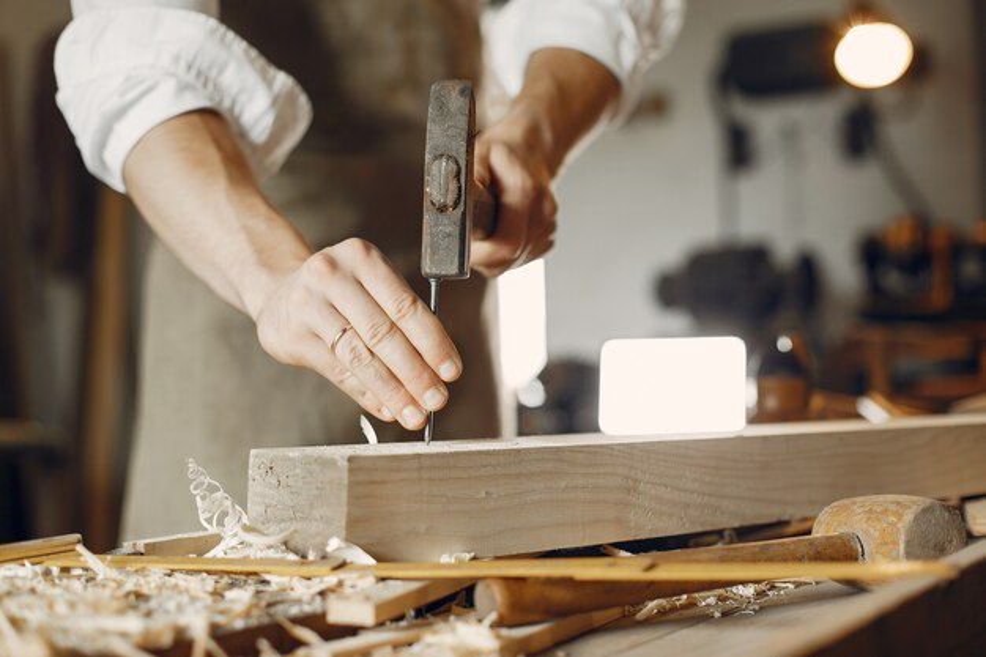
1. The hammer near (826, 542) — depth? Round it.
~102 cm
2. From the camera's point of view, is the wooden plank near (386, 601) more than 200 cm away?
No
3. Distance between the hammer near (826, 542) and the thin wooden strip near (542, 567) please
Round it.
~22 cm
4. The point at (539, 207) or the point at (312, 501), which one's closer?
The point at (312, 501)
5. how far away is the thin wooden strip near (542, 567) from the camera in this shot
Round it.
~89 cm
